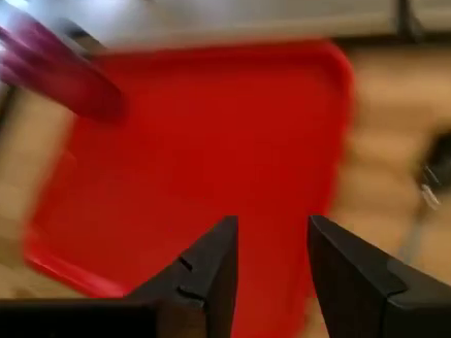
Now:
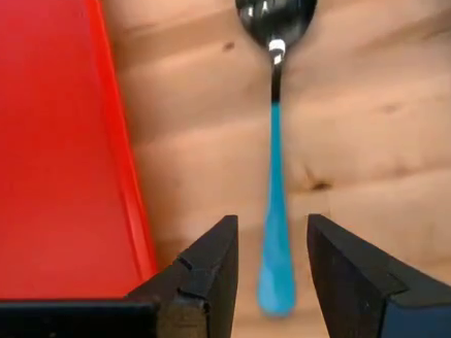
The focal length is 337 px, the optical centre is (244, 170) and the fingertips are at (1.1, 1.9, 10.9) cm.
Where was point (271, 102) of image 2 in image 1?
[415, 222]
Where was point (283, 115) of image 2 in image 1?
[420, 234]
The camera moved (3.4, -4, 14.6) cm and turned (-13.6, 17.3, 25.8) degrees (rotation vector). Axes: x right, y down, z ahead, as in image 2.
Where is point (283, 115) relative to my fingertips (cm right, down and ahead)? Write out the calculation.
Match in image 1: (420, 234)
Lens distortion: small, but there's too little parallax to triangulate reliably
Depth ≈ 18.2 cm
Right of the camera = (x - centre x) · depth / focal length = (283 - 244) · 18.2 / 337 = 2.1 cm
Down from the camera = (y - centre y) · depth / focal length = (115 - 170) · 18.2 / 337 = -3.0 cm
From the fingertips = (right, down, depth) - fingertips = (2.1, -3.0, 18.2) - (1.1, 1.9, 10.9) = (1.0, -4.9, 7.3) cm
If I closed now, would that point be between the fingertips? no
